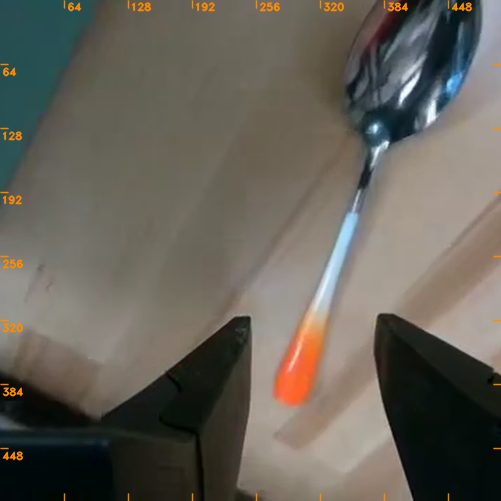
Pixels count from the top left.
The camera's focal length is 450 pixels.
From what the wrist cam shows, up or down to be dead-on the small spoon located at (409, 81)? up
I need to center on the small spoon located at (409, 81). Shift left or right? right
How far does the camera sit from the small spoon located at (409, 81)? ~130 mm
